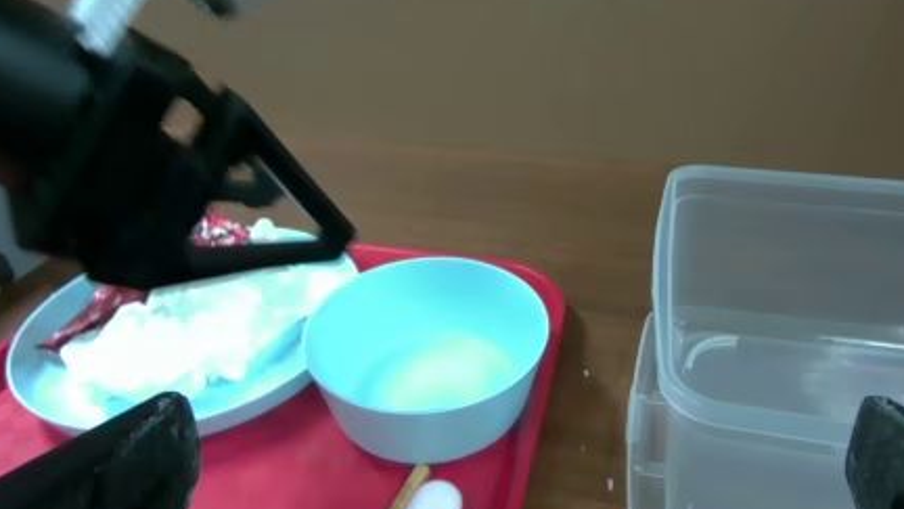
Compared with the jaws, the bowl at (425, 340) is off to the left.
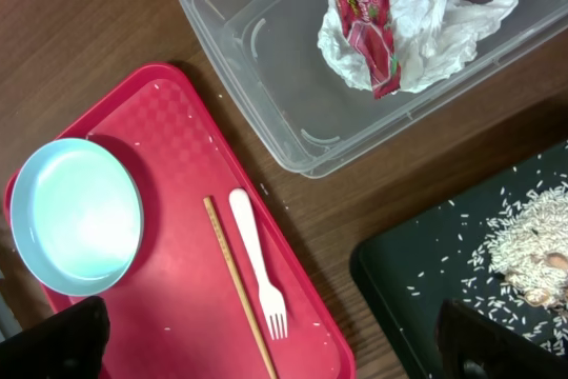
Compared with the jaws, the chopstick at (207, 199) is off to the left.
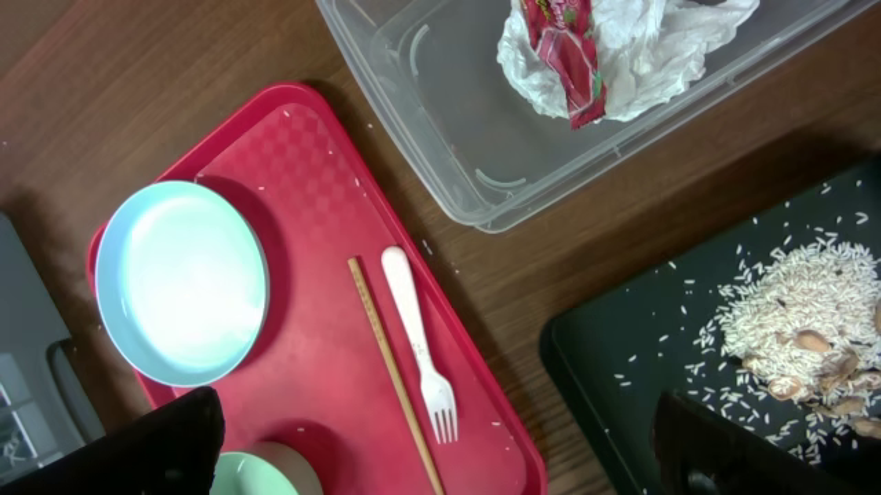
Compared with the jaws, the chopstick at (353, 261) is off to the left.
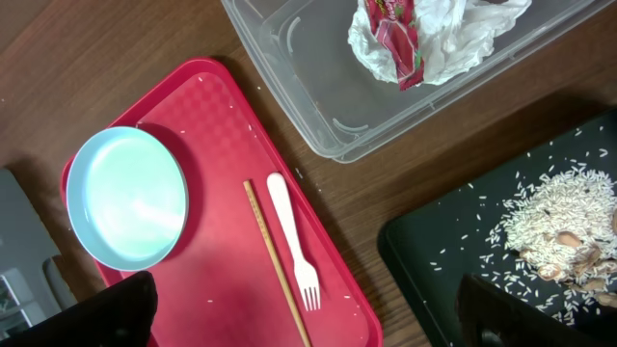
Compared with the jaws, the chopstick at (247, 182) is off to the left.
